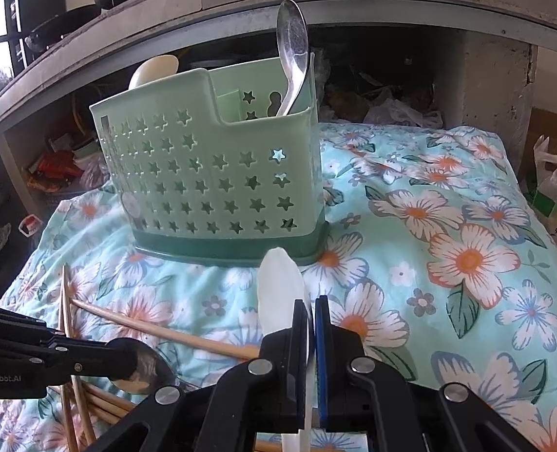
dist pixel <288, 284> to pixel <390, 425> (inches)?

3.5

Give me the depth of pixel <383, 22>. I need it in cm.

33.7

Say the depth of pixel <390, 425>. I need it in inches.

2.0

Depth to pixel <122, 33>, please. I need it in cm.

37.6

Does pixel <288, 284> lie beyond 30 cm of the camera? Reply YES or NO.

NO

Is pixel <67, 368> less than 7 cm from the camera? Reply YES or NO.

NO

